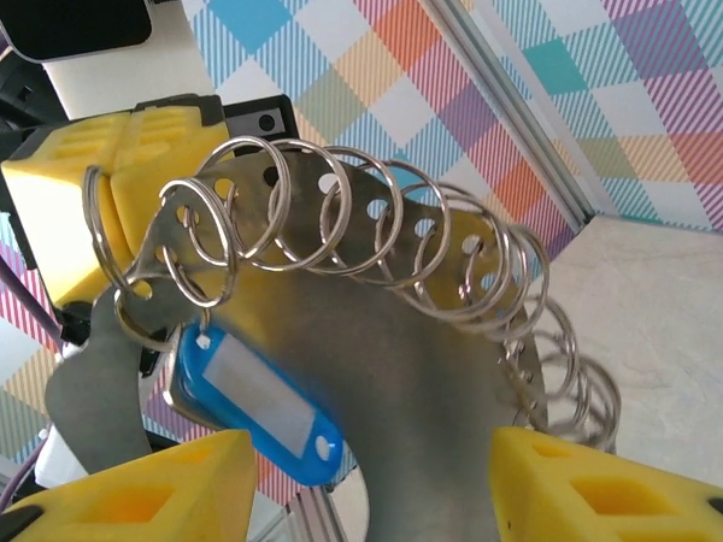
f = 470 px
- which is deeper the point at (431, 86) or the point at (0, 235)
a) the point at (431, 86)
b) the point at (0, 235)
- a
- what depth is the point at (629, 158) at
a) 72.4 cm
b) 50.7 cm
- a
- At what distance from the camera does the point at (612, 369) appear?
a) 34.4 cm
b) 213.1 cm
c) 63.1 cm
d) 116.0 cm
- c
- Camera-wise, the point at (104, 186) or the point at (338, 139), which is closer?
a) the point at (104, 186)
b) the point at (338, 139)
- a
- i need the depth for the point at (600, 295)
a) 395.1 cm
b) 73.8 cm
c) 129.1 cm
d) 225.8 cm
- b
